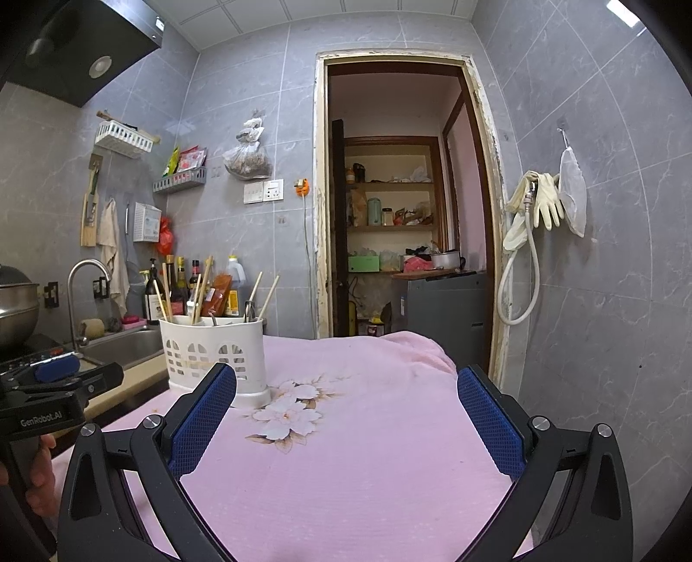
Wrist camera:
Nearer to camera: the point at x=291, y=210, or the point at x=475, y=350?
1. the point at x=475, y=350 2. the point at x=291, y=210

2. the point at x=291, y=210

What is the distance between the camera and the point at x=543, y=350?
1. 35.1 cm 2. 75.9 cm

2. 75.9 cm

Checking: how far is the point at x=430, y=248 from my camera right now?
1. 129.8 cm 2. 221.5 cm

2. 221.5 cm

By what amount is the point at x=271, y=126 deeper than the point at x=344, y=396?
1. 56.1 cm 2. 25.8 cm 3. 122.2 cm

1. 56.1 cm

